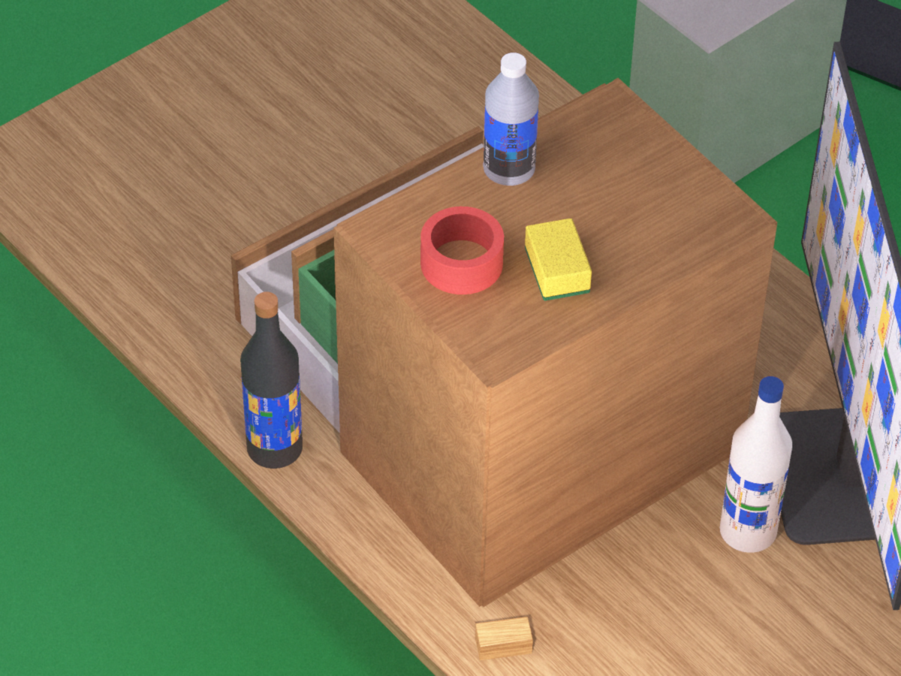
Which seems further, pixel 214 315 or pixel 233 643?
pixel 233 643

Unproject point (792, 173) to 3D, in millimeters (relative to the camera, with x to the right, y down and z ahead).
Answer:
(649, -311, 5178)

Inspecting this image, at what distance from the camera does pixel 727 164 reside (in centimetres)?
509.0

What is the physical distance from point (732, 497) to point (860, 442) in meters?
0.181

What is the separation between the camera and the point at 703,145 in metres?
4.986

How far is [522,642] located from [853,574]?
457 millimetres

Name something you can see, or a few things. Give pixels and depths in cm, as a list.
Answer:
- bottle [510, 124]: 331.8 cm

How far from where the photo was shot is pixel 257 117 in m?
4.102

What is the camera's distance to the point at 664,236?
3.349 m

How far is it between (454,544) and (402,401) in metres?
0.211

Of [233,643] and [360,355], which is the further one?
[233,643]

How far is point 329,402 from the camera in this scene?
145.02 inches

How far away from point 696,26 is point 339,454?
1.468 metres

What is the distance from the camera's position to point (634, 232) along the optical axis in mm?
3352

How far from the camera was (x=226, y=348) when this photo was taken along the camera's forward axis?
3.809 meters

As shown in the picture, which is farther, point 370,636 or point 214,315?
point 370,636

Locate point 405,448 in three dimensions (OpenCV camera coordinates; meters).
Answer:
(-0.058, 0.142, 3.492)

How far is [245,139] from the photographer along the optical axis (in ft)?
13.361
